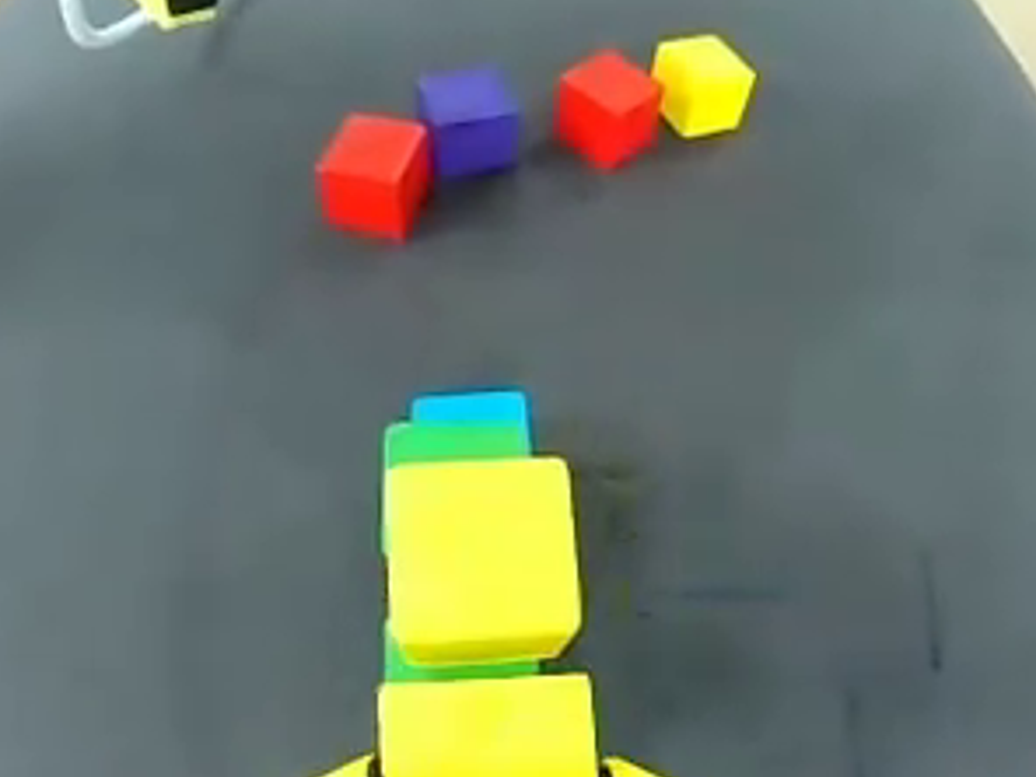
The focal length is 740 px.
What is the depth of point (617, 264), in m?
0.247
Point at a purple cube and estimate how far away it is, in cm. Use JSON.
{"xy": [470, 113], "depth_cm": 23.4}
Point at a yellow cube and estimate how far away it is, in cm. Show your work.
Location: (484, 586)
Endpoints: (391, 565), (577, 560)
Span in the image = √((577 - 391)² + (565 - 560)²) = 186 px
Actual span ≈ 2.9 cm
Distance = focal length · actual span / span in the image = 740 · 2.9 / 186 = 11.5 cm
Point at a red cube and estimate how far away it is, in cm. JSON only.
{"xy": [376, 173], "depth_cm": 22.1}
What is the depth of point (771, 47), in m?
0.304
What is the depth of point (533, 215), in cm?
25.3
